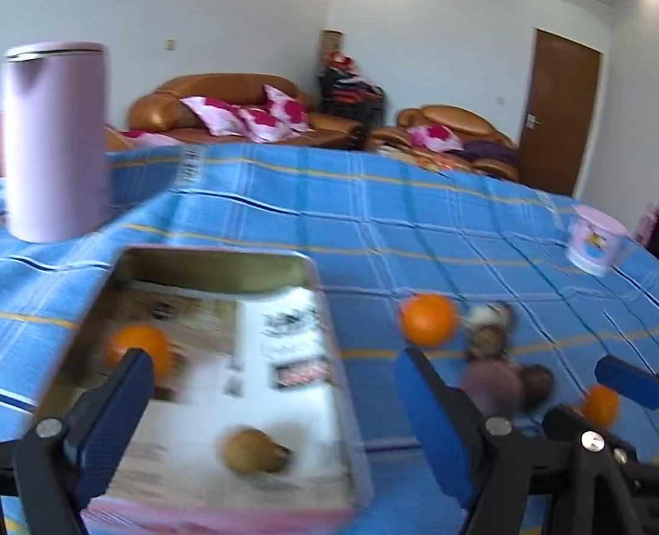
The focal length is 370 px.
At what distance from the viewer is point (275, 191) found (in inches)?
18.01

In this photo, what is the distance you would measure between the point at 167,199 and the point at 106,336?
0.22m

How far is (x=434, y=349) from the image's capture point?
0.28 meters

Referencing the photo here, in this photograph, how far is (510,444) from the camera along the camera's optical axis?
0.07 metres

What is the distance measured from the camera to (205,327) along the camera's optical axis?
251mm

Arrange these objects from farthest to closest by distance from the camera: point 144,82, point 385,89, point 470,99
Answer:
point 385,89 → point 470,99 → point 144,82

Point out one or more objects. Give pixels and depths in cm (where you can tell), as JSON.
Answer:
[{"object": "brownish kiwi-like fruit", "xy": [254, 451], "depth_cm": 15.5}, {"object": "shallow pink tin tray", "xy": [217, 513], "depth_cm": 10.6}, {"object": "blue checked tabletop", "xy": [401, 230], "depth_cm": 46.4}, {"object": "pink cup", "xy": [595, 242]}, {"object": "orange", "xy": [139, 335], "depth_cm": 19.0}, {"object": "lilac kettle", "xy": [54, 141], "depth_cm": 26.5}]

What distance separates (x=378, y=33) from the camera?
377.0 cm

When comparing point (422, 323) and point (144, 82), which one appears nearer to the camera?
point (422, 323)

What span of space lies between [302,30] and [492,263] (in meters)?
4.14

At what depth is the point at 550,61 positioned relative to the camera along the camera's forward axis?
3.14m

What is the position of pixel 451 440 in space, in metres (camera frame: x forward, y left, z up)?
(0.076, -0.030, -0.040)

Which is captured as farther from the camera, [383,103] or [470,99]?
[383,103]

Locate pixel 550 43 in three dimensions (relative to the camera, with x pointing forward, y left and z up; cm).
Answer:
(304.4, -268.2, 248.9)

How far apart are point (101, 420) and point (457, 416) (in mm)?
86

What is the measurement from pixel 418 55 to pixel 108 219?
437.2cm

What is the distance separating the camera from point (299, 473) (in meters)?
0.17

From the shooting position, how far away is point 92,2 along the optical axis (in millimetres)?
1447
